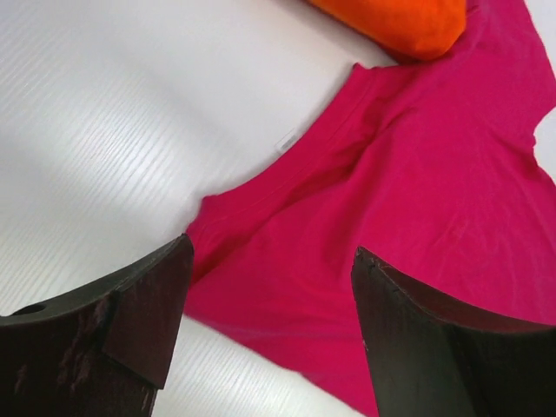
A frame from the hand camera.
Query: What lateral offset do the fingertips have to make up to be aligned with the pink cloth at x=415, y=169?
Result: 13.2cm to the right
Query: Estimate how much forward motion is left before the fingertips come level with the pink cloth.
Result: around 15.0cm
